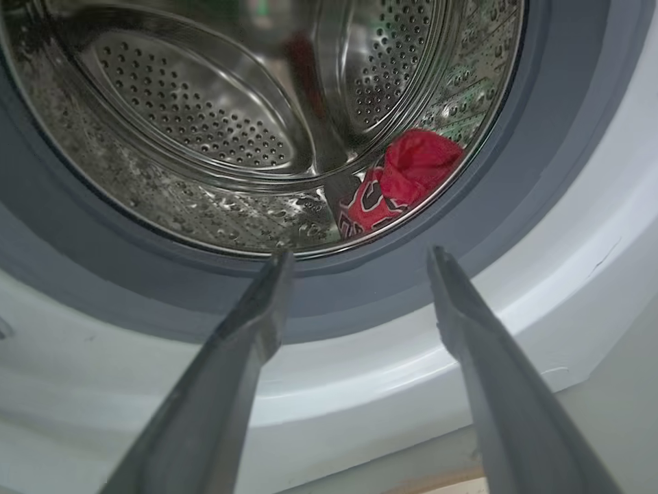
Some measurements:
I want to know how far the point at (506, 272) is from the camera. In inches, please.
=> Approx. 10.2 in
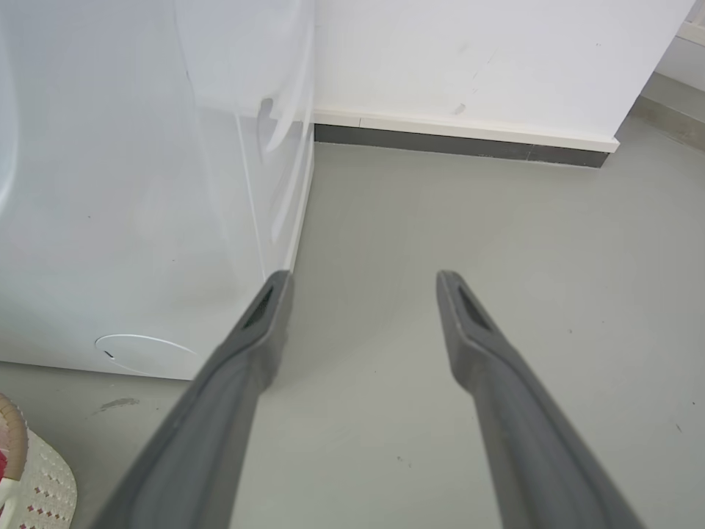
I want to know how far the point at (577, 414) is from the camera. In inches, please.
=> Approx. 18.4 in
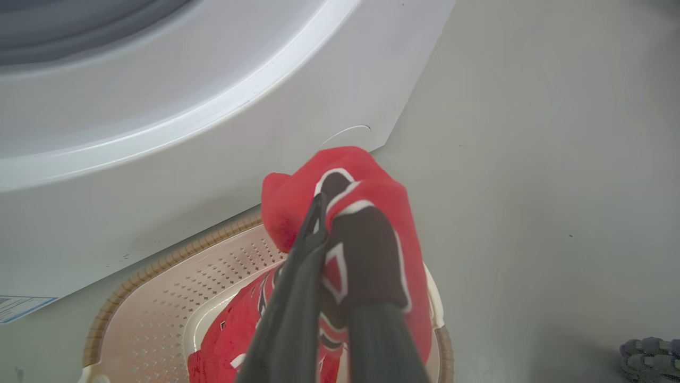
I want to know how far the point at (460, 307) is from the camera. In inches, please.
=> Approx. 15.9 in
